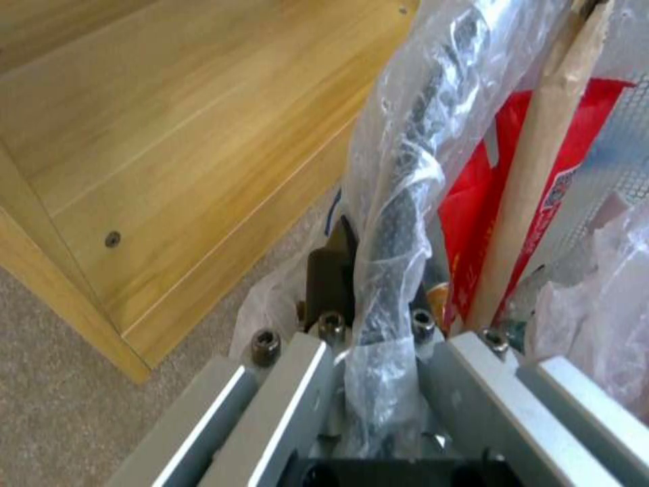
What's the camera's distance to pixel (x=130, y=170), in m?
0.336
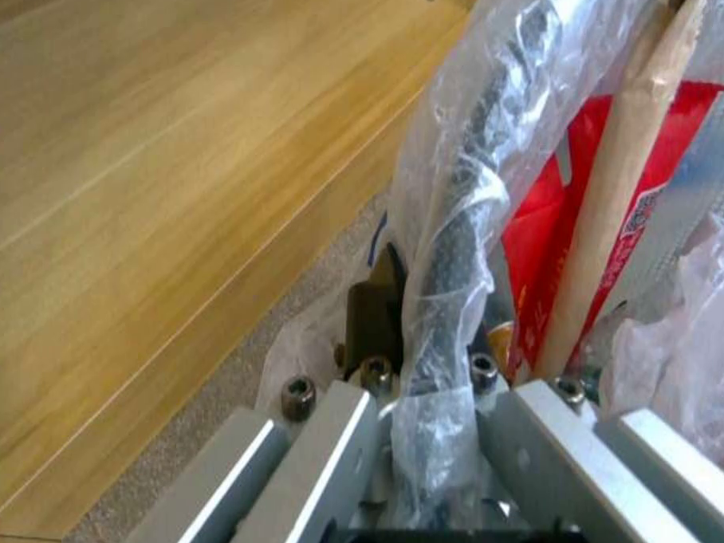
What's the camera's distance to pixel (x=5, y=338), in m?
0.244
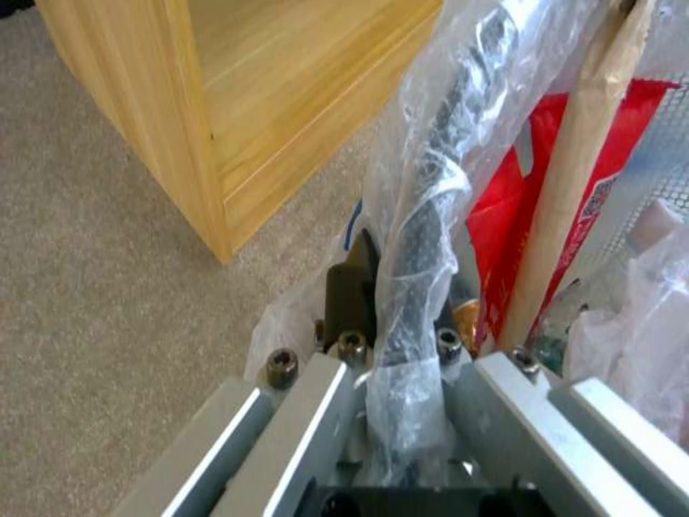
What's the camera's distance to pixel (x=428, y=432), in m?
0.095
